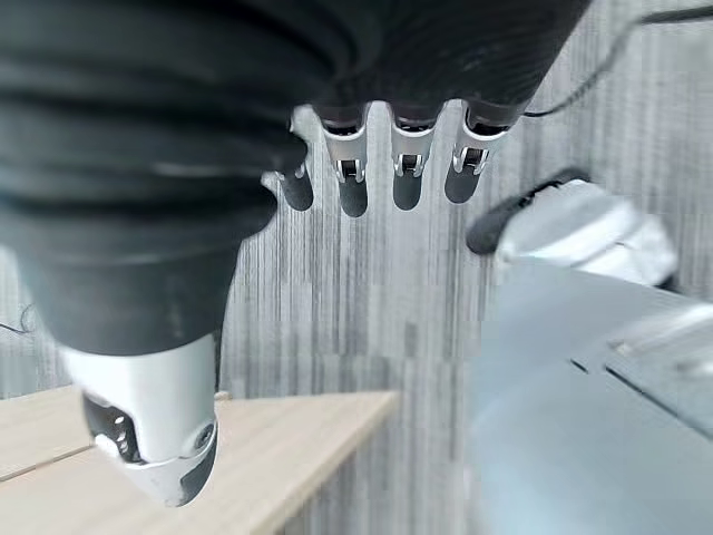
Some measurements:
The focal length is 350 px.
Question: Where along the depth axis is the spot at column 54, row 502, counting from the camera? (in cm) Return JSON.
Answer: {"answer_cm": 33.9}

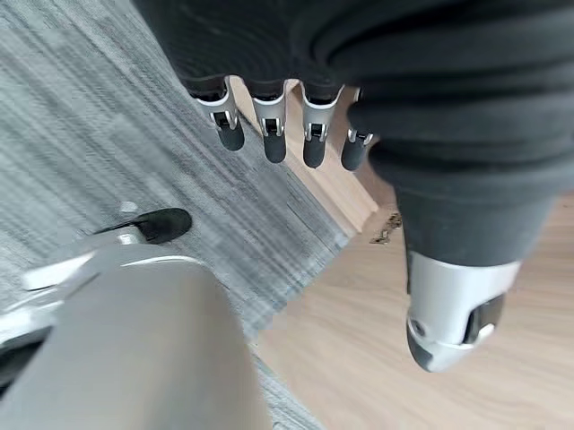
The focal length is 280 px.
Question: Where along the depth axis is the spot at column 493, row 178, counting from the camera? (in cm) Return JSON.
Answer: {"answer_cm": 4.8}

